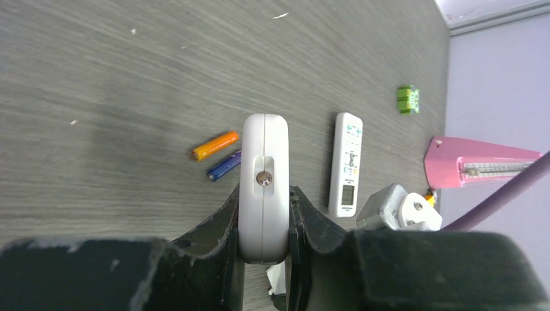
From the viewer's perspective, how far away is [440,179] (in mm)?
646

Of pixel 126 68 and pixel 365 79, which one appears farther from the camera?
pixel 365 79

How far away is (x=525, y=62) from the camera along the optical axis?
0.71m

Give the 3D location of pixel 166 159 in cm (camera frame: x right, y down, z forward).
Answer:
(-8.1, 0.3, 20.7)

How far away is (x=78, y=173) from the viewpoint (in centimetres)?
16.8

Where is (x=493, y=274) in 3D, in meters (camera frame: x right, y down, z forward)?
(0.025, 0.014, 0.032)

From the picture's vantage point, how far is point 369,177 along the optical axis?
44.5 cm

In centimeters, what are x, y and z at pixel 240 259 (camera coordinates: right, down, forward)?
(-1.3, 3.8, 10.3)

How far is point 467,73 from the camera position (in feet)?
2.62

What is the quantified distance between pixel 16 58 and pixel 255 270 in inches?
9.36

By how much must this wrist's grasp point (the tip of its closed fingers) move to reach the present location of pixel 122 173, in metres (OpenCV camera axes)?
(-0.098, -0.007, 0.036)

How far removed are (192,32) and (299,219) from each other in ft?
0.62

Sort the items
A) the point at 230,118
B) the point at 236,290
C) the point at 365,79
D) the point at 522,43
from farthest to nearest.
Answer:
the point at 522,43
the point at 365,79
the point at 230,118
the point at 236,290

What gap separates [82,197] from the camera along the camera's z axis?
0.17m

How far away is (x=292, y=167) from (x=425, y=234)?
275 mm

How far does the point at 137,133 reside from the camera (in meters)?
0.19

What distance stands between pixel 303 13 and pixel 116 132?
0.804 feet

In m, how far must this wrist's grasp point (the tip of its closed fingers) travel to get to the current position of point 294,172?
0.17

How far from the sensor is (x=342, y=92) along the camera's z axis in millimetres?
385

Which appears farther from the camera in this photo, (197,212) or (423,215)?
(197,212)

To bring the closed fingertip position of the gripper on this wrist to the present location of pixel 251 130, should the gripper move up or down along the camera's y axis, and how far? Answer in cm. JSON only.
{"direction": "up", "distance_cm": 2.7}

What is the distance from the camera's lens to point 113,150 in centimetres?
18.1

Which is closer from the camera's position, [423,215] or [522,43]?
[423,215]

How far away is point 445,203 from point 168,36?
0.82 m

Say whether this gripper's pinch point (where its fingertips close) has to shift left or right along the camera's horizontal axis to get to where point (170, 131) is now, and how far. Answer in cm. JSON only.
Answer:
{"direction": "left", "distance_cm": 7.5}

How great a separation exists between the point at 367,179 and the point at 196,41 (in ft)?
1.07

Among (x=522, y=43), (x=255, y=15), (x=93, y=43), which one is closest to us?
(x=93, y=43)
